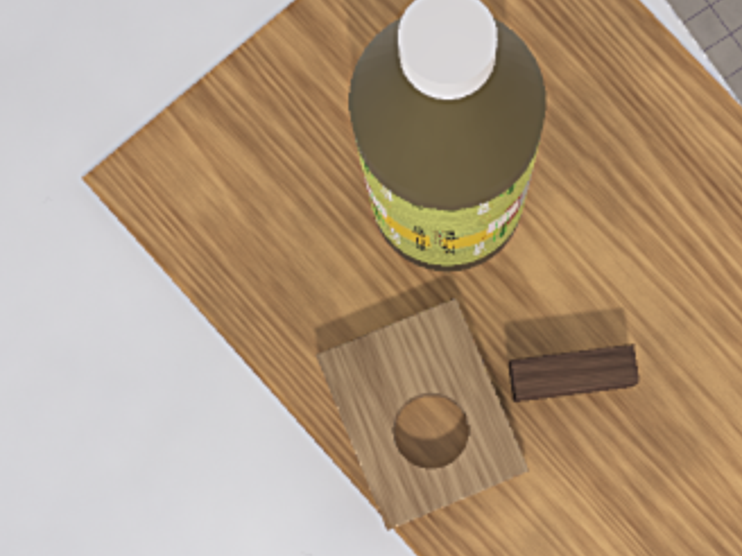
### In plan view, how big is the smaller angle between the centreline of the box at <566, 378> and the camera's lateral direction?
7°

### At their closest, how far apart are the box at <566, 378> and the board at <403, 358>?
6 millimeters

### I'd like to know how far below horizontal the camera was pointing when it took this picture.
78°

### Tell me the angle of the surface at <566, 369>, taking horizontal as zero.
0°

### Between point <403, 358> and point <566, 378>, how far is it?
71 millimeters

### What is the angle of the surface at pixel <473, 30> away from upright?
90°

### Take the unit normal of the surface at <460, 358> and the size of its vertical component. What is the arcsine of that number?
90°

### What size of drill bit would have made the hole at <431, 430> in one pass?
33 millimeters

